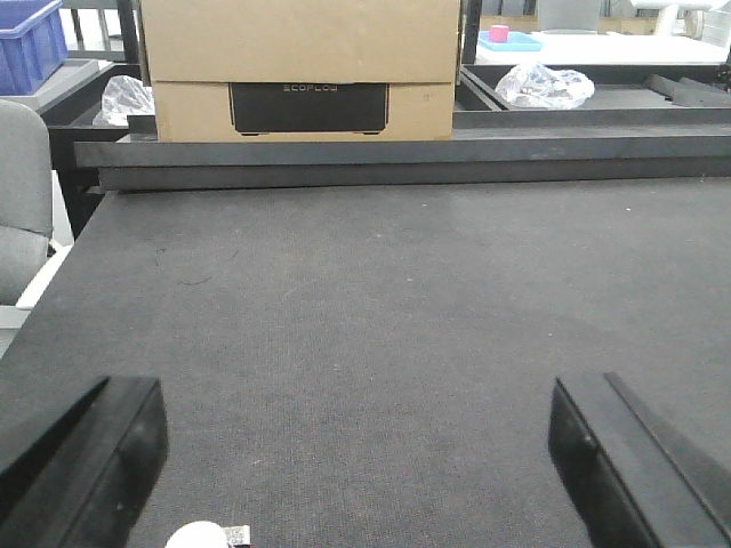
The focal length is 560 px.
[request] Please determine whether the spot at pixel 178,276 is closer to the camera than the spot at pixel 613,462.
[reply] no
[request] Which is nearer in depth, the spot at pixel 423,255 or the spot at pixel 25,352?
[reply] That's the spot at pixel 25,352.
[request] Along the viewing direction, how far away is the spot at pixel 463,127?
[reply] Estimated at 43.1 inches.
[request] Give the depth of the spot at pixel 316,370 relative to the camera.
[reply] Its depth is about 21.1 inches.
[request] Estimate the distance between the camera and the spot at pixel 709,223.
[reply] 32.3 inches or so.
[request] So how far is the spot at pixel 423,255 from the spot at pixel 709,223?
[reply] Estimated: 17.2 inches.
